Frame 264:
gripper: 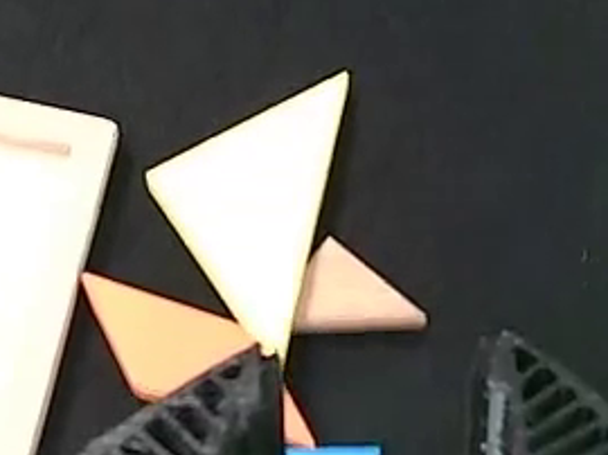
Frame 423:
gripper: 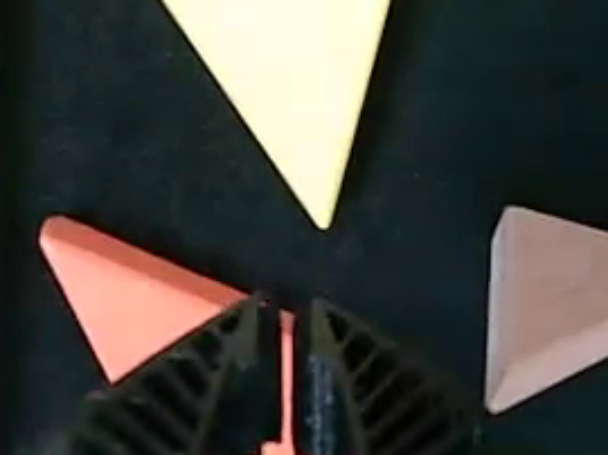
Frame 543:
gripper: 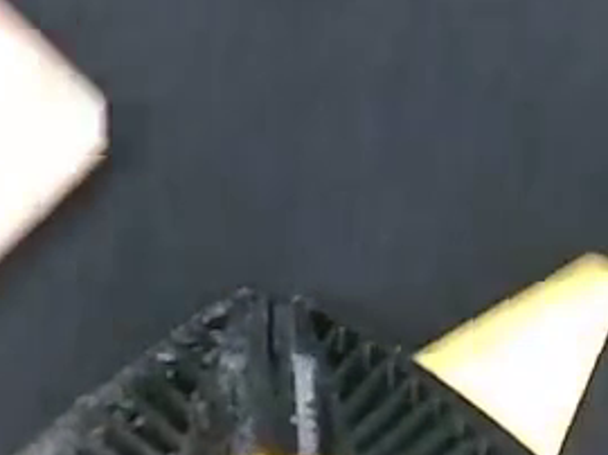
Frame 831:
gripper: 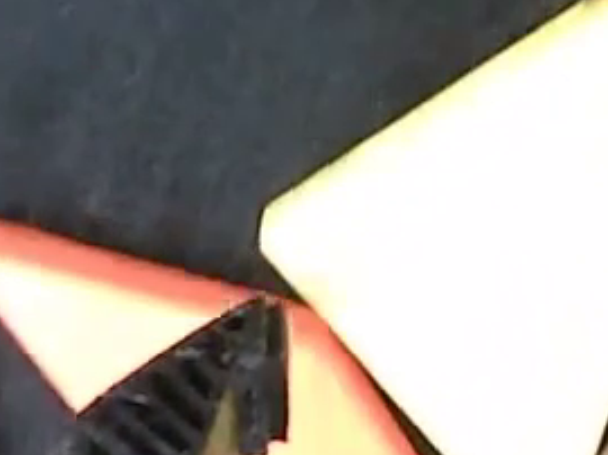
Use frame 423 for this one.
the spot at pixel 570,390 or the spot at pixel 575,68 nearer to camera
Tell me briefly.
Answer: That would be the spot at pixel 575,68.
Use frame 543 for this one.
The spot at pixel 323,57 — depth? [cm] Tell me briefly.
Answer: Depth: 11.6 cm.
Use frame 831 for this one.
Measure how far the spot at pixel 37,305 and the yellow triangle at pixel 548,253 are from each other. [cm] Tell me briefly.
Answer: Somewhere around 6.4 cm.
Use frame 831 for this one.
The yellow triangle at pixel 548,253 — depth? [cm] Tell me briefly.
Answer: That's 12.2 cm.
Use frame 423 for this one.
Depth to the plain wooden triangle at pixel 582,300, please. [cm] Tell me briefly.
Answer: It's 14.0 cm away.
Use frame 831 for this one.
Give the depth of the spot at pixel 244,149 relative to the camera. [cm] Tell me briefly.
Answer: Approximately 12.7 cm.
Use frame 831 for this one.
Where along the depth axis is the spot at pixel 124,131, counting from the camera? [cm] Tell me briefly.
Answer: 12.7 cm.
